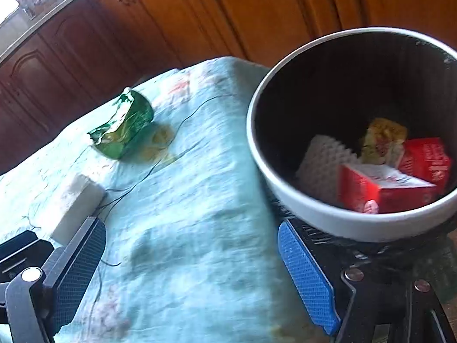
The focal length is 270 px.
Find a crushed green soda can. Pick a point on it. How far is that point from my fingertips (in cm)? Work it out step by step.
Where the fingertips would meet: at (192, 222), depth ≈ 12.9 cm
Crushed green soda can: at (110, 138), depth ≈ 28.3 cm
Ahead = object depth − fingertip depth = 28.3 − 12.9 = 15.4 cm
Right of the fingertips ≈ -8.8 cm
Down from the fingertips ≈ -4.9 cm
Straight-line distance = √(ahead² + right² + down²) = √(15.4² + (-8.8)² + (-4.9)²) = 18.4 cm
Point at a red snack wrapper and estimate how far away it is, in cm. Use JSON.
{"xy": [370, 188], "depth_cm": 13.7}
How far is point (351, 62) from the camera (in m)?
0.214
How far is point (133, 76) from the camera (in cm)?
151.5
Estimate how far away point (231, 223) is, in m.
0.167
